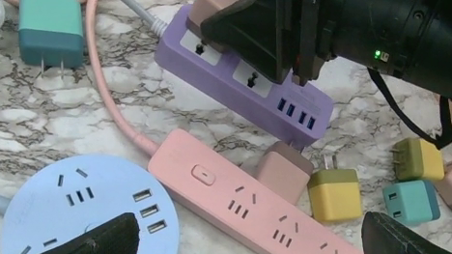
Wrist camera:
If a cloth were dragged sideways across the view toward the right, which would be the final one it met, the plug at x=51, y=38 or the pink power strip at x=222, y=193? The pink power strip.
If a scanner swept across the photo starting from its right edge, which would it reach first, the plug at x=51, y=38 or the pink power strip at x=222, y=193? The pink power strip.
